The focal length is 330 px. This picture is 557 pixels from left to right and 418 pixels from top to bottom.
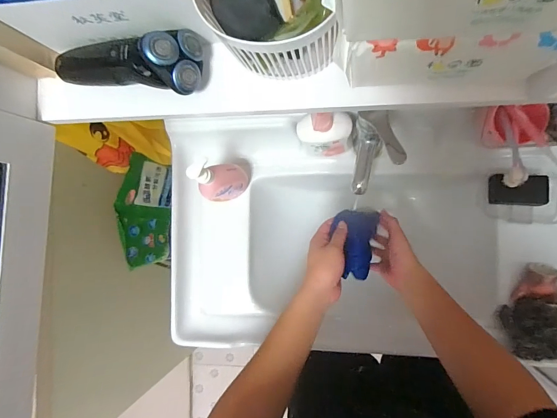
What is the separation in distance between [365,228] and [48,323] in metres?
0.729

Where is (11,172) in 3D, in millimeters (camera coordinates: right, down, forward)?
(-272, -37, 351)

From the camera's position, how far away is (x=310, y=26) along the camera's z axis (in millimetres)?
233

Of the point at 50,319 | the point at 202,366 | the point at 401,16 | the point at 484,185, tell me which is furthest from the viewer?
the point at 202,366

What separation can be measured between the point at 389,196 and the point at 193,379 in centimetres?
126.4

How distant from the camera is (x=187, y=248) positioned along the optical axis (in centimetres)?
69.8

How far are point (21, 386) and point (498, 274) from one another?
73.3cm

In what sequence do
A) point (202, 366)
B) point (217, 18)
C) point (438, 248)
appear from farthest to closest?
point (202, 366), point (438, 248), point (217, 18)

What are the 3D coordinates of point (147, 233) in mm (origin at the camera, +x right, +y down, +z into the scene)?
(-305, 57, 787)

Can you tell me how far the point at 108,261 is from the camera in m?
0.902

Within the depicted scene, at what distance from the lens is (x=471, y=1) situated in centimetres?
16.9

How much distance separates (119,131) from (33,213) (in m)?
0.314

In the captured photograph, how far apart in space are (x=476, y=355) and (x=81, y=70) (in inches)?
23.25

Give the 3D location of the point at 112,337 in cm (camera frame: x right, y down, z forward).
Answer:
(-43.9, 34.1, 89.7)

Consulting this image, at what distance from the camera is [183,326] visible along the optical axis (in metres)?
0.675

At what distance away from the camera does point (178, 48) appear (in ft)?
0.976

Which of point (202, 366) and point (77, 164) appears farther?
point (202, 366)

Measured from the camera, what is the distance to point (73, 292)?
0.818 meters

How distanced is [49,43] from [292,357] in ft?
1.502

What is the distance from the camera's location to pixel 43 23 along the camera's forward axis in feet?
1.044

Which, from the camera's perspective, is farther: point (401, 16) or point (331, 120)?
point (331, 120)

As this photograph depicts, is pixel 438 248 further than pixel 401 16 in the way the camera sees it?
Yes

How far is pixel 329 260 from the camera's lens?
1.612 feet
